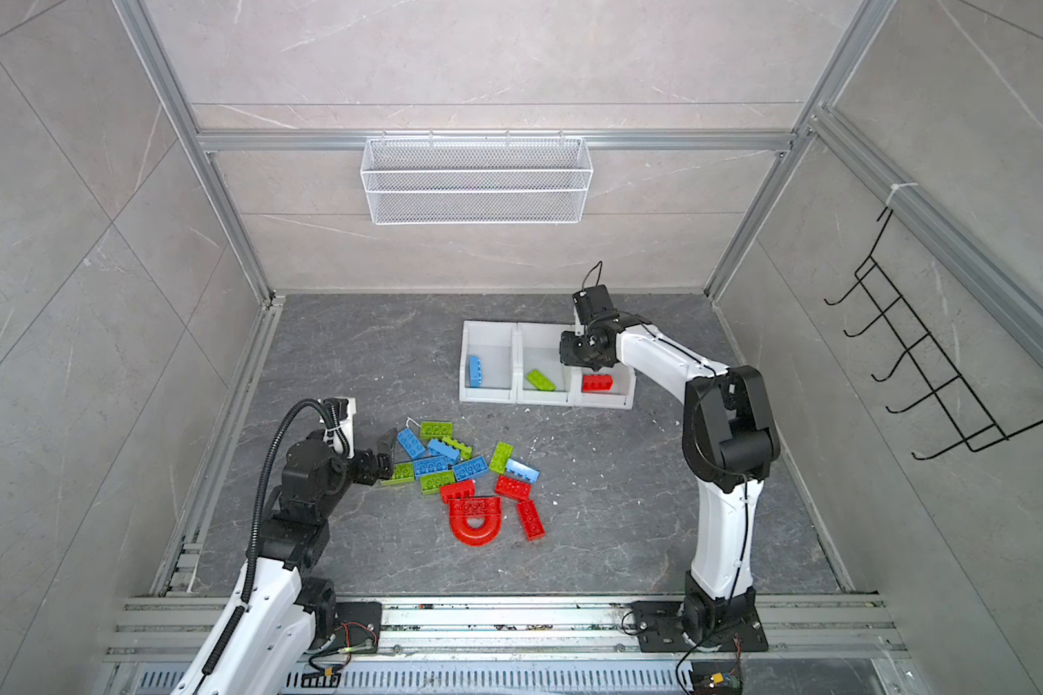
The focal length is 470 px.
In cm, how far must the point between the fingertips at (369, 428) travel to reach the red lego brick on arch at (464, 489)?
21.3
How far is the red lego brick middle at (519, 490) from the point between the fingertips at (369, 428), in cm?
30.1
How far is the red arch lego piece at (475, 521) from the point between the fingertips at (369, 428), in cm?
26.1
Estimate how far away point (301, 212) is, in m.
1.084
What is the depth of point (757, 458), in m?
0.562
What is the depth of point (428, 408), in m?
1.015
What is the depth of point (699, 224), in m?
1.116
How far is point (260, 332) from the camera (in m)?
1.209
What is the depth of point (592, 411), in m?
1.005
